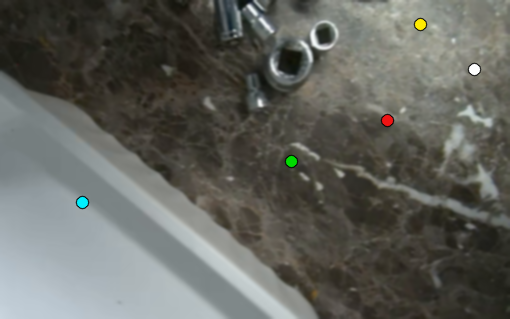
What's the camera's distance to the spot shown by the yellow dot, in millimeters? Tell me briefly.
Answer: Its depth is about 170 mm.
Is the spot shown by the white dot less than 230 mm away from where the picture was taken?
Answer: yes
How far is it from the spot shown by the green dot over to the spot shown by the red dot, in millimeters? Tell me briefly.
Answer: Approximately 56 mm.
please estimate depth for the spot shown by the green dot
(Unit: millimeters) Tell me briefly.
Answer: Somewhere near 177 mm.
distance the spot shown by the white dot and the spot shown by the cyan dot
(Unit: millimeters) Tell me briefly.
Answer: Roughly 223 mm.
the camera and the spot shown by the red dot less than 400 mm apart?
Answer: yes
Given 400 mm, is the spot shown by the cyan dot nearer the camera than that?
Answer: yes
